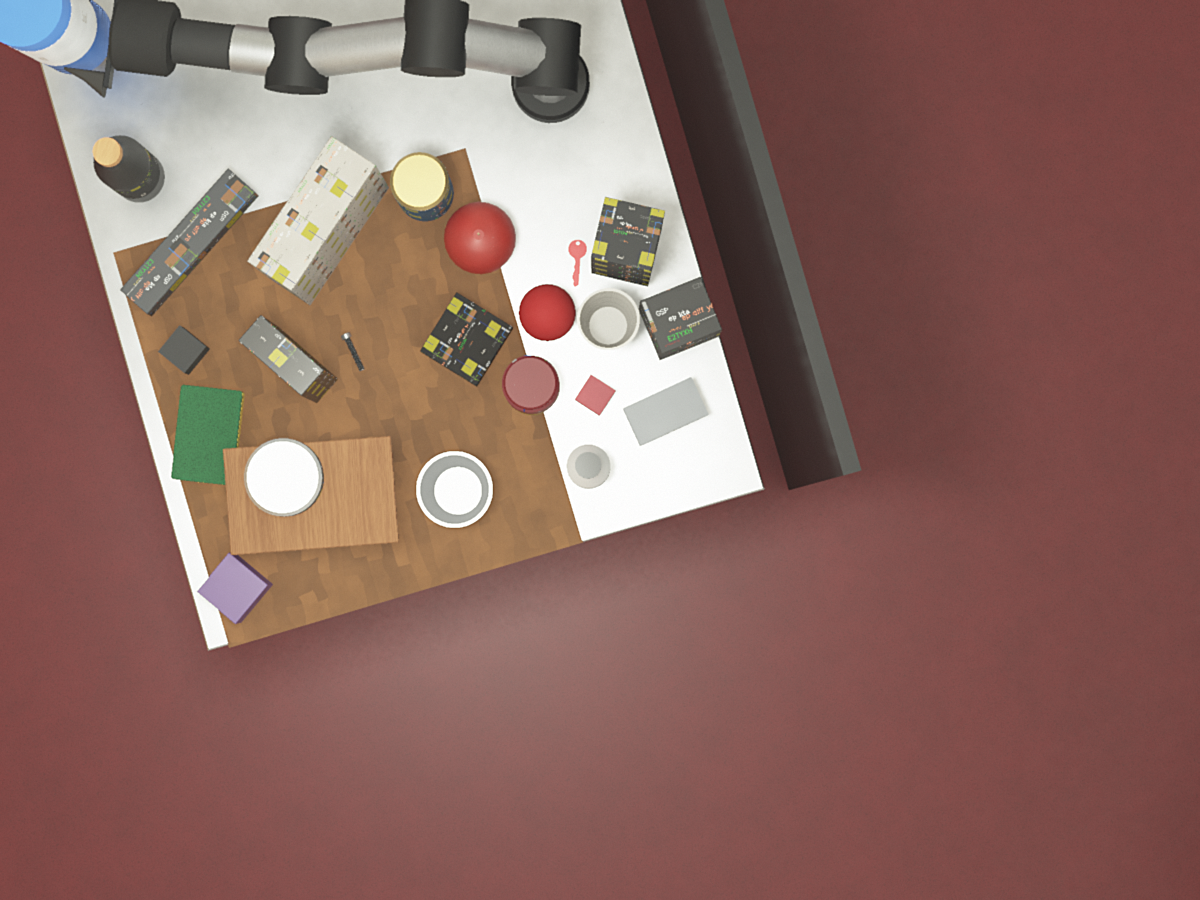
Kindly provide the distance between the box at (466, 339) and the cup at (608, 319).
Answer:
approximately 0.17 m
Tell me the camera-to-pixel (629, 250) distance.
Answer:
approximately 3.30 m
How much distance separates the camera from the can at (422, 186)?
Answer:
approximately 3.38 m
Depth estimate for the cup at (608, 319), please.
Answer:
approximately 3.49 m
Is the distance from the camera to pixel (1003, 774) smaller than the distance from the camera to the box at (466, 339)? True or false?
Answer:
false
